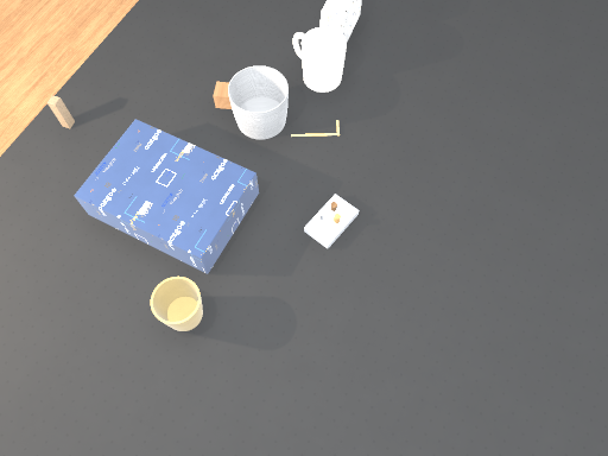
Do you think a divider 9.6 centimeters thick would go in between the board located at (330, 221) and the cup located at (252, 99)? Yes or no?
yes

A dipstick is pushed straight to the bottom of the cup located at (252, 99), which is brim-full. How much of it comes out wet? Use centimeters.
6.7 centimeters

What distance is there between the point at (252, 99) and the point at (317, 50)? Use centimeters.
13.9 centimeters

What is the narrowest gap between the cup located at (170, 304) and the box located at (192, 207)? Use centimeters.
3.2 centimeters

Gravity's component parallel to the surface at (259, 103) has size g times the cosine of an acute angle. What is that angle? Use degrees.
88°

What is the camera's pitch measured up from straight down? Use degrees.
26°

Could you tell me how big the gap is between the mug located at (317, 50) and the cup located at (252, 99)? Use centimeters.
5.3 centimeters

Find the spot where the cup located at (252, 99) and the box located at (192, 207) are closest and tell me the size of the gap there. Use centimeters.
7.7 centimeters

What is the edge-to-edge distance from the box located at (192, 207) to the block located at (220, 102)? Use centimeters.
10.8 centimeters

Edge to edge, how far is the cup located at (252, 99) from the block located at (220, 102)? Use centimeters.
0.7 centimeters

